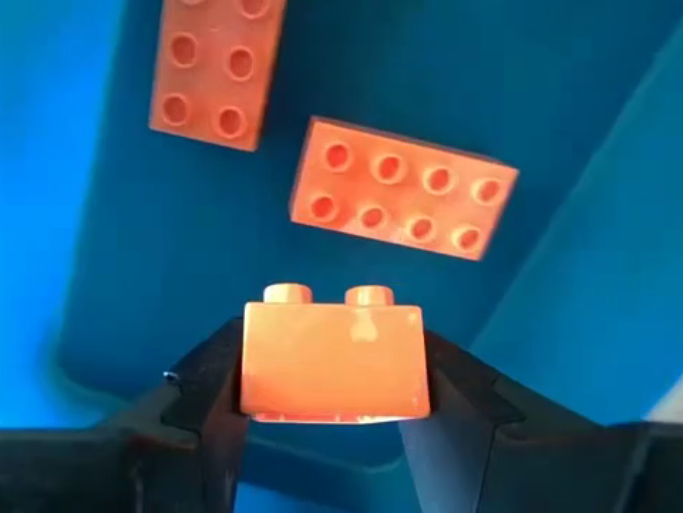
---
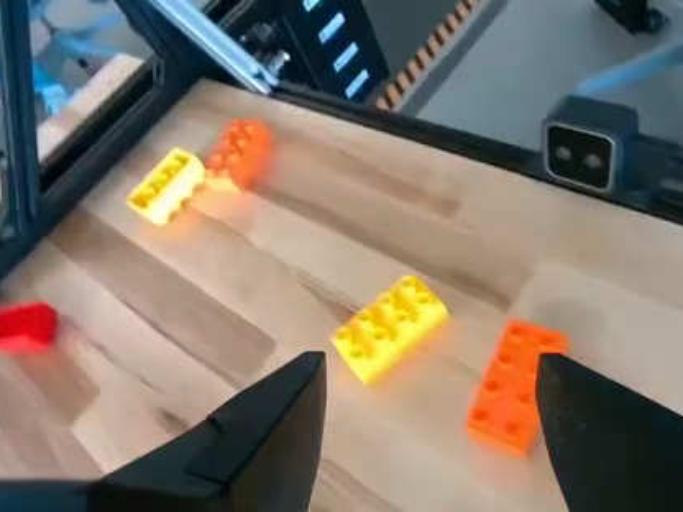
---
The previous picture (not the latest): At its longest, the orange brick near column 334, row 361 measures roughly 3 cm.
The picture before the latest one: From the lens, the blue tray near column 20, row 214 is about 14 cm away.
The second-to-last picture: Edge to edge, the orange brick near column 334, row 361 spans 2 cm.
